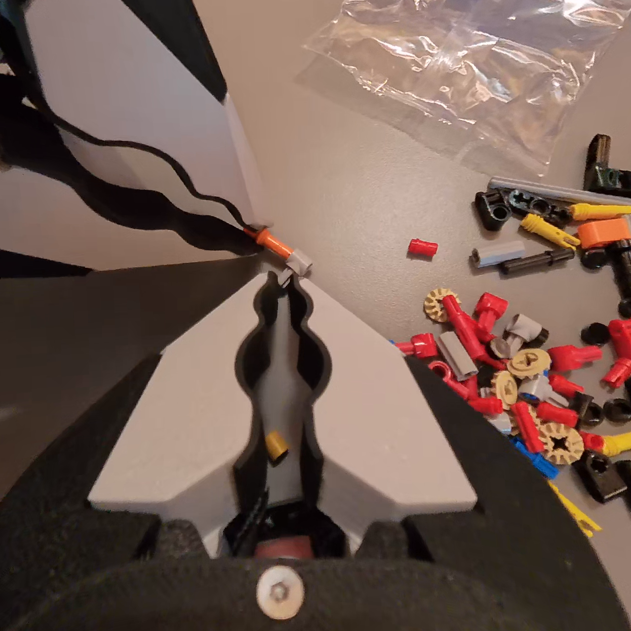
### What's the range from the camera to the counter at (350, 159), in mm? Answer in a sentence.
Measured from the camera, the counter at (350, 159) is 170 millimeters away.

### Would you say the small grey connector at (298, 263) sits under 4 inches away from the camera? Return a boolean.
False

